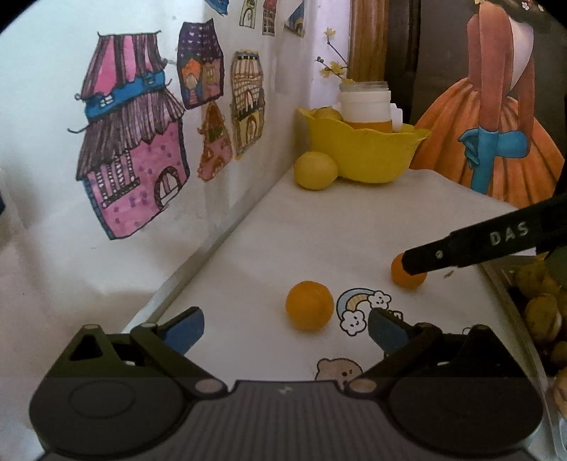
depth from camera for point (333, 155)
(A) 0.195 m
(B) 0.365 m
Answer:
B
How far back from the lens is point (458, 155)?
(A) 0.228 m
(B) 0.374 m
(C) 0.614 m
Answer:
C
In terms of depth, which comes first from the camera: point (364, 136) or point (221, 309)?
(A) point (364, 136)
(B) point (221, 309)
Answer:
B
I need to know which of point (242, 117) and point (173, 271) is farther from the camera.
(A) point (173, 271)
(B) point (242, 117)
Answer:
B
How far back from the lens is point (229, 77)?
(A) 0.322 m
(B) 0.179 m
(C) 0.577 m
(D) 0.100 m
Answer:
B
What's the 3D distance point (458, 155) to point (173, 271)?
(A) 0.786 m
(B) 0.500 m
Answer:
A
